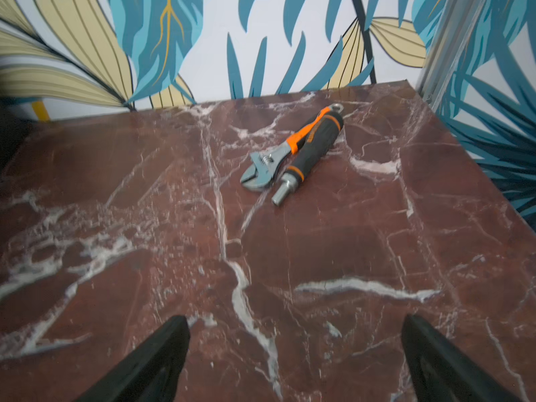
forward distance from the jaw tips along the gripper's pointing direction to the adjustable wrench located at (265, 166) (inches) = 8
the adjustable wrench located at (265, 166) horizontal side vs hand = left
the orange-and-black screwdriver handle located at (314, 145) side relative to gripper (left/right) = right
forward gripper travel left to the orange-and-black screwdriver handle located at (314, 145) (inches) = 9
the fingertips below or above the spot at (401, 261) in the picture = below
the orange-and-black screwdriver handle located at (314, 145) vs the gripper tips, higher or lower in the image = higher
